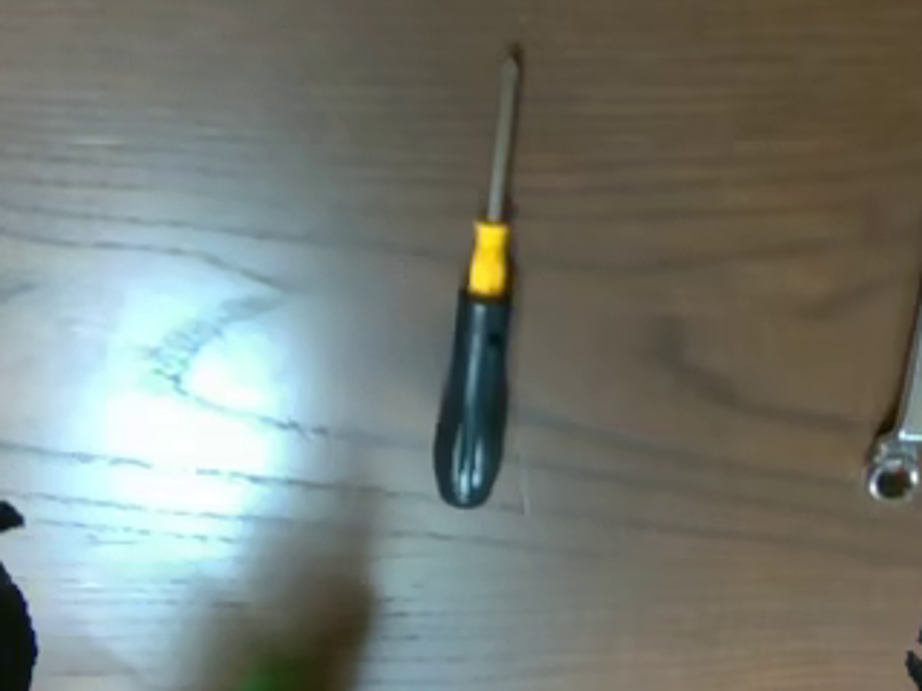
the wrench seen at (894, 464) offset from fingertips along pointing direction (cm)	20.2
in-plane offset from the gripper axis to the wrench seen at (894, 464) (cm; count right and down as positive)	14.9, 12.0
